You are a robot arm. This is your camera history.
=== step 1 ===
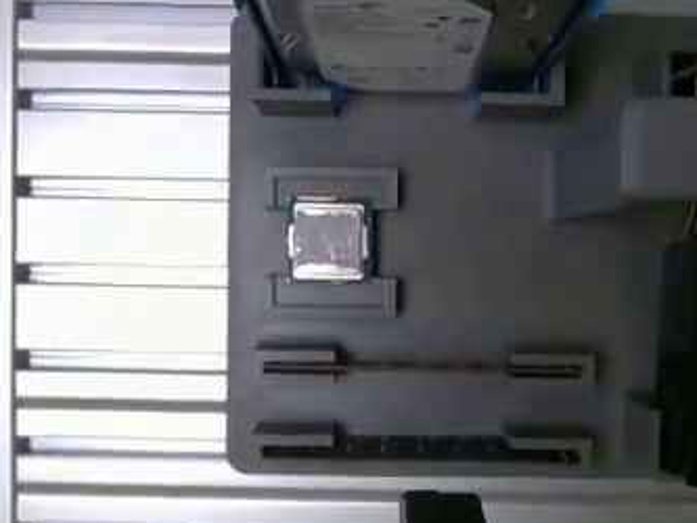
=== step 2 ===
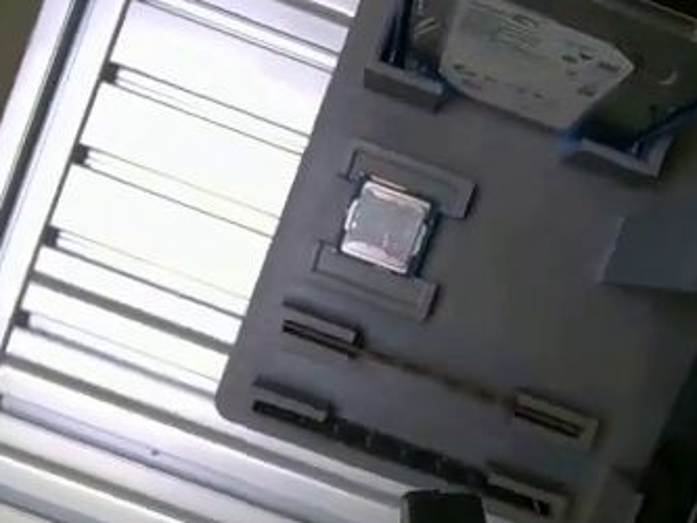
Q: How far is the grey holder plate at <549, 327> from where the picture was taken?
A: Depth: 36.4cm.
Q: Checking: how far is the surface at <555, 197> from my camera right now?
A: Its depth is about 36.3cm.
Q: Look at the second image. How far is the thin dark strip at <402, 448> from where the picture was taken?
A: Maybe 36.5cm.
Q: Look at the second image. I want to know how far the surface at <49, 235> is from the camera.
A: The camera is 38.1cm from the surface at <49, 235>.
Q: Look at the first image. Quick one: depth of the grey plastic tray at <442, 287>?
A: I'd estimate 36.5cm.
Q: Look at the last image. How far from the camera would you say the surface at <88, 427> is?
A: The depth is 37.9cm.
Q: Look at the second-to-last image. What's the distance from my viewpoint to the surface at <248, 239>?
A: Approximately 36.7cm.
